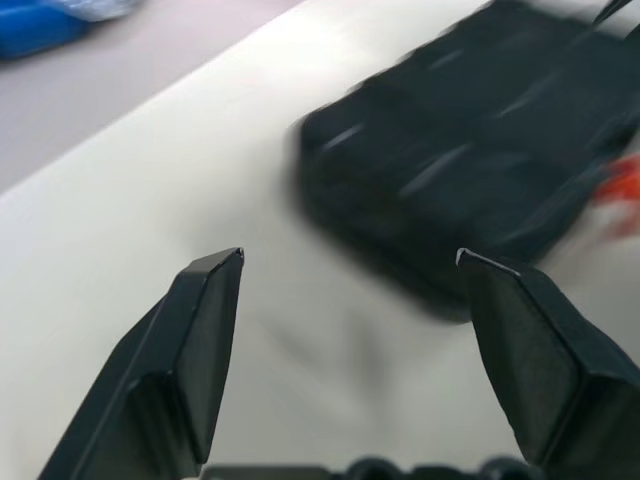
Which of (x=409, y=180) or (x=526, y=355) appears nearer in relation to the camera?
(x=526, y=355)

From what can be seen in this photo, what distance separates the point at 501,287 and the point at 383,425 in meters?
0.094

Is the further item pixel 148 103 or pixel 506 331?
pixel 148 103

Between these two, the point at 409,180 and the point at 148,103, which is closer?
the point at 409,180

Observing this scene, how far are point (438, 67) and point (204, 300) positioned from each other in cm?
19.9

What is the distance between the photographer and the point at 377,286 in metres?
0.187

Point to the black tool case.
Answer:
(470, 170)

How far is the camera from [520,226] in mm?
151

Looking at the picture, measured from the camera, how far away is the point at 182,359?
0.060 m

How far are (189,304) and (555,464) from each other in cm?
6.7

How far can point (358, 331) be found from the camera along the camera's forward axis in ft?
0.573

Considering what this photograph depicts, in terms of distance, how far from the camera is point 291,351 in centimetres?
16.6

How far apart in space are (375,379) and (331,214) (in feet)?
0.262

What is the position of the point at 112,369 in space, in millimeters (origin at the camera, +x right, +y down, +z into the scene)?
(-31, 20, 60)

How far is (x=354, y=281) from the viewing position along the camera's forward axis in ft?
0.620

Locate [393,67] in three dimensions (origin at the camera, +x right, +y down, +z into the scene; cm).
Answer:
(4.2, -9.6, 21.6)

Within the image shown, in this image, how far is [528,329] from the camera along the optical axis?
0.228ft

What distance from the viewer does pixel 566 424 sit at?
0.203ft
